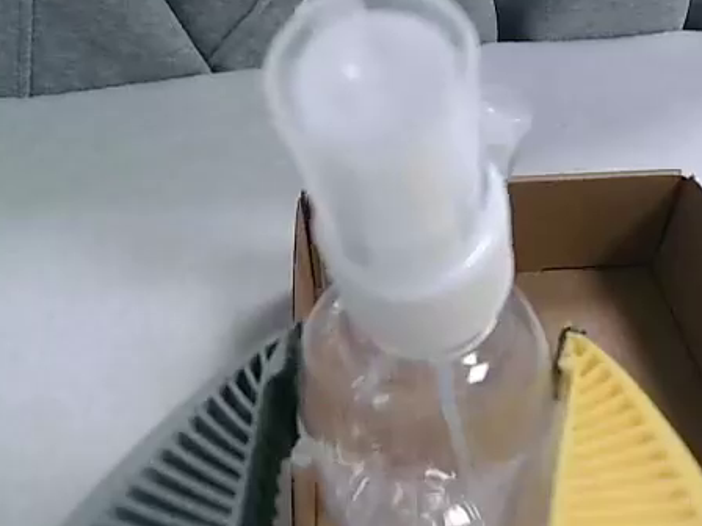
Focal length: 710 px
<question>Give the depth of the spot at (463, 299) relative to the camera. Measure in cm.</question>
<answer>9 cm</answer>
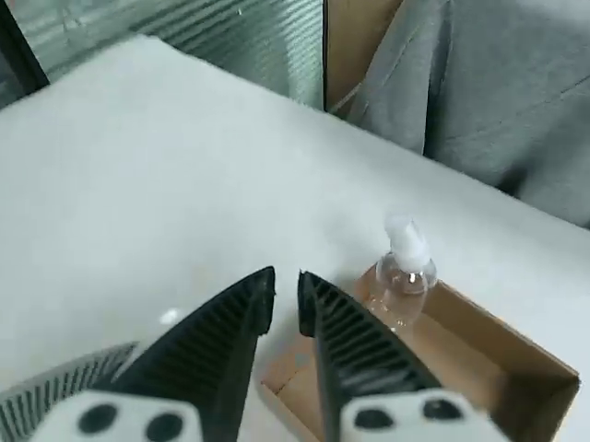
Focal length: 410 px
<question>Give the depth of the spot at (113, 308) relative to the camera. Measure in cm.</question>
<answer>38 cm</answer>
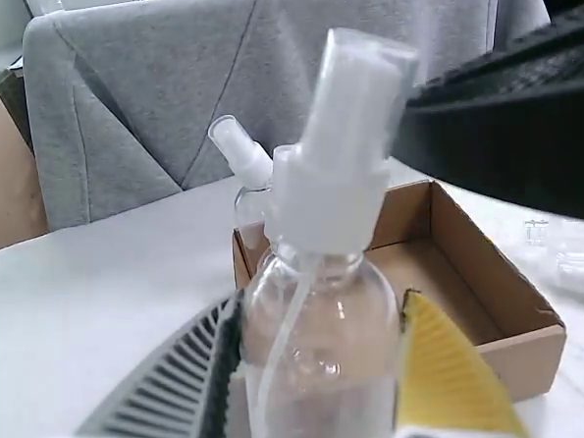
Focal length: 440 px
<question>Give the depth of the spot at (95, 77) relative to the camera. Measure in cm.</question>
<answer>45 cm</answer>
